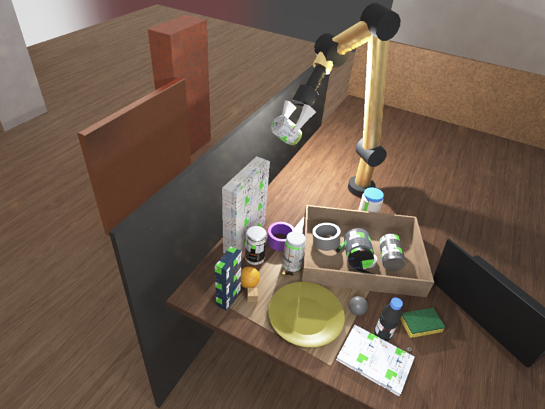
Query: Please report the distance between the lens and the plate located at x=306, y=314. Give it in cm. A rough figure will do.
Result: 121 centimetres.
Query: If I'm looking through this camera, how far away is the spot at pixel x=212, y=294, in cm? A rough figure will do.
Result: 125 centimetres.
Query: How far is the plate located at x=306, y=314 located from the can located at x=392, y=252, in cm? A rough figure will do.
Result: 36 centimetres.
